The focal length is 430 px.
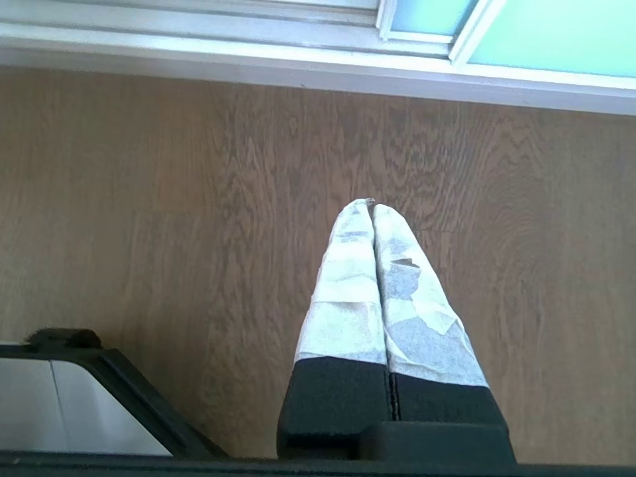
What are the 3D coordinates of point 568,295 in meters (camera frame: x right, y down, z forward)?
(0.402, 0.091, 0.673)

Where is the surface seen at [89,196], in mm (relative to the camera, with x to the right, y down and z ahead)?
(-357, -66, 677)

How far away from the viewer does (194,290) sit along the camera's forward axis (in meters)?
0.663

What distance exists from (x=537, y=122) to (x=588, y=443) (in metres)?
0.521

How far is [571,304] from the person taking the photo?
672 millimetres

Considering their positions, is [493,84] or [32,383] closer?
[32,383]

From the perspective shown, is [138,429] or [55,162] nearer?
[138,429]

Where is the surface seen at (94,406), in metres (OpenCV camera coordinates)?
(-0.203, 0.153, 0.391)

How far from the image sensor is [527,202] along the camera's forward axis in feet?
2.244

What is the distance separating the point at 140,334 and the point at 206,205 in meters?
0.219

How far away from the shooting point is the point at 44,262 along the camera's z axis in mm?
663

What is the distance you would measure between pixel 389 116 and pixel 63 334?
22.68 inches

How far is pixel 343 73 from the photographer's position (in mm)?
667

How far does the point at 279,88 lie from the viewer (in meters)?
0.704

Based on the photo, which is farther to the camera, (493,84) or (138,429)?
(493,84)

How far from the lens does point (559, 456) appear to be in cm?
65.2

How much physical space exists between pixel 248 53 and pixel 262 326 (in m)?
0.409

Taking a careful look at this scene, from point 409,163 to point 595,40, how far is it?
29.4 centimetres

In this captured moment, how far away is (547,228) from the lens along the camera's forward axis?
2.234 feet

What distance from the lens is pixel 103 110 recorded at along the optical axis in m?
0.695

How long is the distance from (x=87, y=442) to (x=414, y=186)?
1.775 ft
